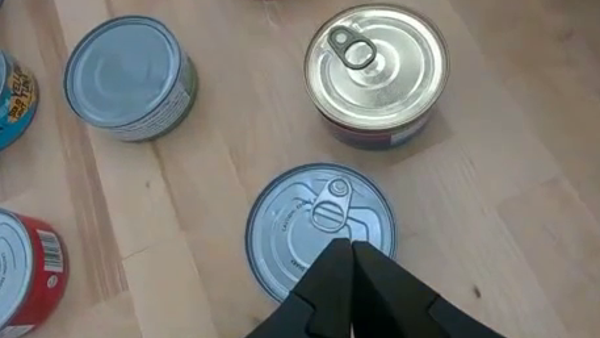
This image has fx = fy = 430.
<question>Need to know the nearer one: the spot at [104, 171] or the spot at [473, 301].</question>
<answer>spot at [473, 301]</answer>
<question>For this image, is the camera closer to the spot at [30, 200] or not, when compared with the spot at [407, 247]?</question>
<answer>No.</answer>
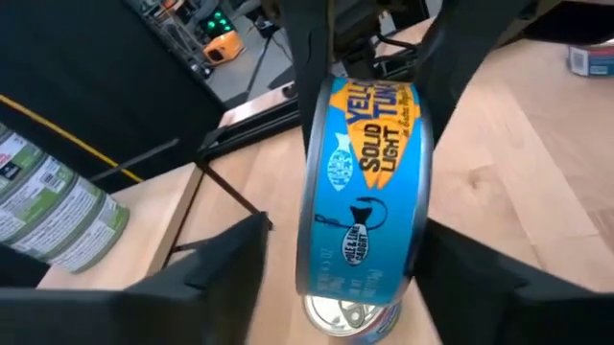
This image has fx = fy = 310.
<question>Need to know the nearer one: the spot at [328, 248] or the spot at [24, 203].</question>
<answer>spot at [328, 248]</answer>
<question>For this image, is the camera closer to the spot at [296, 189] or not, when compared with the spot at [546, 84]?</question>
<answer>No.</answer>
